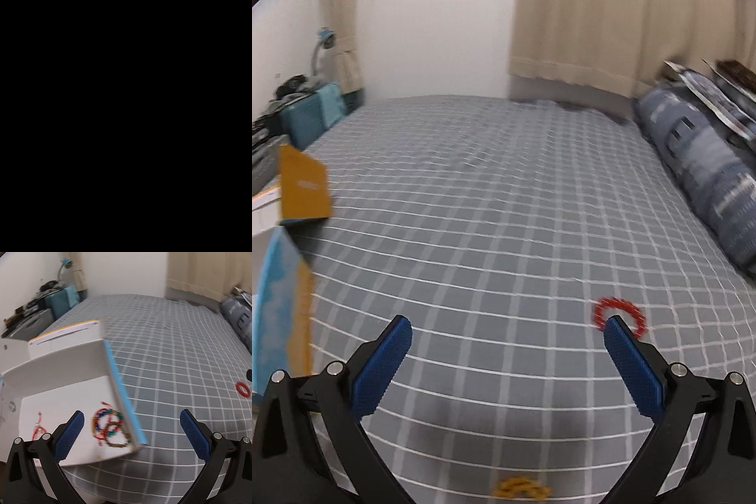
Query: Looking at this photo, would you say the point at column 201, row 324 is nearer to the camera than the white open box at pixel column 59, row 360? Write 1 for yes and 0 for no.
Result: 0
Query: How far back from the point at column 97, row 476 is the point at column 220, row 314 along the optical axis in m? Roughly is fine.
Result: 0.60
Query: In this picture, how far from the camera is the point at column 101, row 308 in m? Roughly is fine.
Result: 0.83
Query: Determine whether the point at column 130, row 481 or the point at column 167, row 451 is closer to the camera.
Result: point at column 130, row 481
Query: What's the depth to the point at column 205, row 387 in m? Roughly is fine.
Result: 0.30
